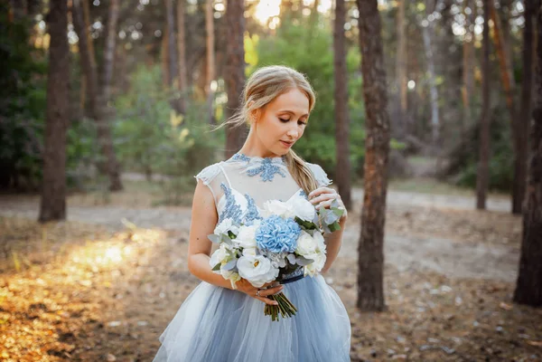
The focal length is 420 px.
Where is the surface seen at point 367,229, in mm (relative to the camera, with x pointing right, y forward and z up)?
(1104, 4848, -555)

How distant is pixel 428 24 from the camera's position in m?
24.5

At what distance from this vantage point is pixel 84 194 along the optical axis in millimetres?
15594

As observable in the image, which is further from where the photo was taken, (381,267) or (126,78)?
(126,78)

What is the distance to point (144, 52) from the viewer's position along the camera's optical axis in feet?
97.1

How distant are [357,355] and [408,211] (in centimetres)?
956

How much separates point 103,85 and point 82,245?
11135mm

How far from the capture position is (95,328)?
439cm

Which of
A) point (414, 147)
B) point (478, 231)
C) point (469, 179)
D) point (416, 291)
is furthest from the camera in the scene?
point (414, 147)

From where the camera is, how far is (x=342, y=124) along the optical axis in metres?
11.2

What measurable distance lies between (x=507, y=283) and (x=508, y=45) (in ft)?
41.6

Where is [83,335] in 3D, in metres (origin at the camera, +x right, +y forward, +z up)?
(-1.87, 4.22, -1.54)

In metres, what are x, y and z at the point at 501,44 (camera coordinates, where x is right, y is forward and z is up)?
(6.75, 12.35, 3.98)

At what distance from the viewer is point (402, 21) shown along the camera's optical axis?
22.7 m

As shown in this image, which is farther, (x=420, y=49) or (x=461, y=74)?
(x=420, y=49)

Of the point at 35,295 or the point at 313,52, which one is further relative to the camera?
the point at 313,52

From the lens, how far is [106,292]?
5.52 m

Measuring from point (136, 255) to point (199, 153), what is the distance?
6.11m

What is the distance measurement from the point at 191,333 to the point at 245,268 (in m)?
0.71

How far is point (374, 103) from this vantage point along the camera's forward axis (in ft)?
15.0

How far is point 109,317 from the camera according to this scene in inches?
187

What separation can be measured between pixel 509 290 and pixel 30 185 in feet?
50.1

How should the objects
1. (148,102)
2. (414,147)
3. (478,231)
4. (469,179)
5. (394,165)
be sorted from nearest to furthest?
(478,231) → (148,102) → (469,179) → (394,165) → (414,147)
